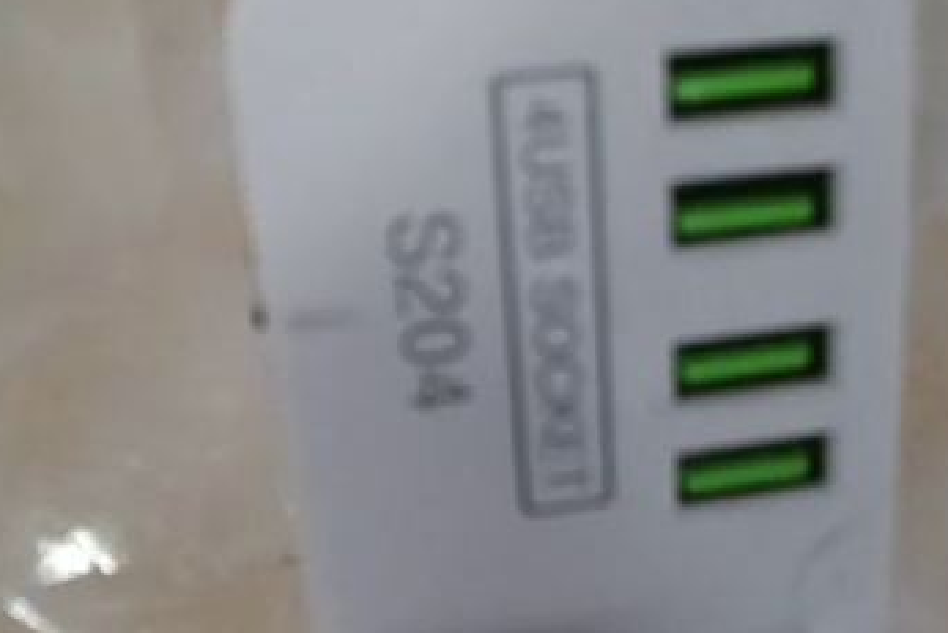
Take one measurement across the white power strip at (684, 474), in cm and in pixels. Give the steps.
Actual span ≈ 4.8 cm
Opposite edges: (297, 474), (894, 474)
Span in pixels = 894 - 297 = 597 px
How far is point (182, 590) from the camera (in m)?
0.140
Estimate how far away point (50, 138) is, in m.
0.118
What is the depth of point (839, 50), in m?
0.096
